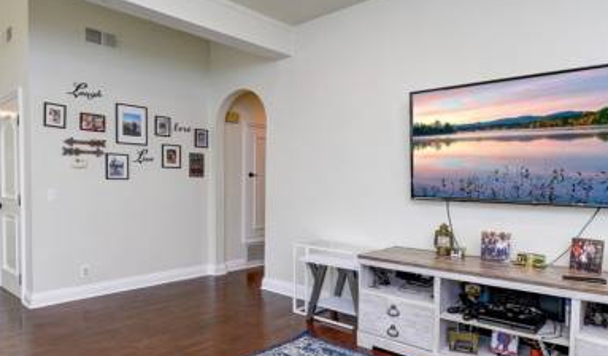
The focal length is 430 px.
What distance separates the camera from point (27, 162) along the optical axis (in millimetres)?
3718

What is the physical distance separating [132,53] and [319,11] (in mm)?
2030

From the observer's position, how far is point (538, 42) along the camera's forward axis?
3.12 metres

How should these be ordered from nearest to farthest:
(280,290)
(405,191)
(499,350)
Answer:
(499,350) → (405,191) → (280,290)

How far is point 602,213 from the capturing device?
289 centimetres

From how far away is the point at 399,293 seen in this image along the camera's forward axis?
317 cm

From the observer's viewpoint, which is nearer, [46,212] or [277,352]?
[277,352]

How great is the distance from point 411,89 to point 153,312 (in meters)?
2.93

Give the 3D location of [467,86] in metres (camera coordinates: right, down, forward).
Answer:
(1.13, -0.64, 3.29)

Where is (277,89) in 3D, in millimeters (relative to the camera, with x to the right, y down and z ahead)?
(-308, -928, 4615)

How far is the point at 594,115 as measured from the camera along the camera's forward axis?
2.83 metres

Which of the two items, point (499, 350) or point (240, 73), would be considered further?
point (240, 73)

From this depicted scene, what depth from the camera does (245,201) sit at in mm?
5798

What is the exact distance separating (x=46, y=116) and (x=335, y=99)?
8.88 ft

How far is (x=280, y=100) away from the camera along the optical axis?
4588mm

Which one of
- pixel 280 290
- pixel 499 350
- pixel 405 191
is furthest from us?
pixel 280 290

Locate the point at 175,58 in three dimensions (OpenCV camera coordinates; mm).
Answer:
(-1516, -1398, 4940)

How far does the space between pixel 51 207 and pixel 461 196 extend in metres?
3.57

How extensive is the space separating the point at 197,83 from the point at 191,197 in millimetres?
1403

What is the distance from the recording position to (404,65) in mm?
3708

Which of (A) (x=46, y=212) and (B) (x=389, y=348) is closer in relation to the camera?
(B) (x=389, y=348)

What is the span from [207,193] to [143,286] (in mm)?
1405

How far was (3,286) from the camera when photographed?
4.31 metres
